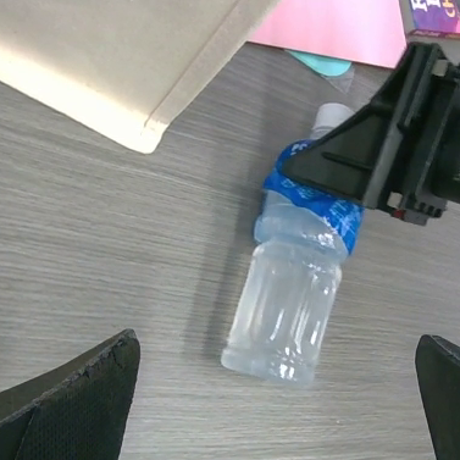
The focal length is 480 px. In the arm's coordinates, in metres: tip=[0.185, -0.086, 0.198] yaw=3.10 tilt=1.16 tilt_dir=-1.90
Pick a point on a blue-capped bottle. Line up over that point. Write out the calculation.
Blue-capped bottle: pixel (306, 227)
Spot straight below the gripper: (117, 364)
Offset right in the picture ≈ 0.104 m
Offset up in the picture ≈ 0.092 m
Picture right, in the arm's axes = (cos(yaw), sin(yaw)) = (cos(3.10), sin(3.10)) = (-0.999, 0.042)
Picture up, in the arm's axes = (-sin(yaw), cos(yaw)) = (-0.042, -0.999)
Move = offset right × picture right + offset up × picture up = 0.104 × (-0.999, 0.042) + 0.092 × (-0.042, -0.999) = (-0.108, -0.088) m
Target = tip + move = (0.185, -0.086) + (-0.108, -0.088) = (0.077, -0.174) m
Length of the move = √((-0.108)² + (-0.088)²) = 0.139 m
Lined up before the move (within 0.02 m)? 0.139 ≥ 0.02, so no
